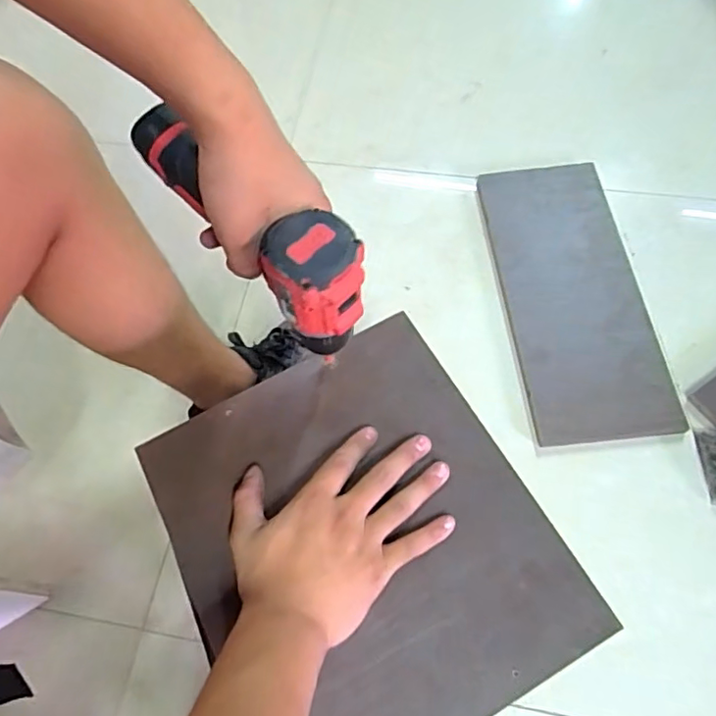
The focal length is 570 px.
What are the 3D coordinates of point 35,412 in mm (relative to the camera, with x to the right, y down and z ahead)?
(-475, 80, 844)

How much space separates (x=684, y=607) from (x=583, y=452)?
217 millimetres

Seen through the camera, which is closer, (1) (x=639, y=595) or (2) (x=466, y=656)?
(2) (x=466, y=656)

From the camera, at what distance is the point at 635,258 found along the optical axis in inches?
37.54

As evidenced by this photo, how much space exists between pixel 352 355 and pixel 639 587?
0.515 metres

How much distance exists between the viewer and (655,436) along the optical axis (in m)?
0.786

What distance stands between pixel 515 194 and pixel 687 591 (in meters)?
0.645

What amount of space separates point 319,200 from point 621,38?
3.604 ft

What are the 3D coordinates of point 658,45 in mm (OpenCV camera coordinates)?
(609, -633, 1161)

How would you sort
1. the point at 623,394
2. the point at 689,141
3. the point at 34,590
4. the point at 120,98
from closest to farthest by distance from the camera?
the point at 34,590, the point at 623,394, the point at 689,141, the point at 120,98

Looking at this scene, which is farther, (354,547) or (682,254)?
(682,254)

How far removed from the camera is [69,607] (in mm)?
738

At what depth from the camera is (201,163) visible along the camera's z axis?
1.121 feet

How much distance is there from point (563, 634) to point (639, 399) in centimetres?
49.0

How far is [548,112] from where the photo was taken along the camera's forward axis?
1.061 meters

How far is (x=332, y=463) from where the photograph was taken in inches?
17.13

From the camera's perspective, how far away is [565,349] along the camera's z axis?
0.832 m

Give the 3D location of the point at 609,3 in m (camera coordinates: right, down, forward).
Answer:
(0.528, -0.744, 1.201)

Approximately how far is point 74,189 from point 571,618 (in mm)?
482

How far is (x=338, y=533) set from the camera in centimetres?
40.7

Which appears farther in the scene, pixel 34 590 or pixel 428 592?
pixel 34 590

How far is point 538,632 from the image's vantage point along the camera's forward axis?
40.0 cm

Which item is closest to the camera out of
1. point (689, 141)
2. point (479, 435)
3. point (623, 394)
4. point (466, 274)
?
point (479, 435)
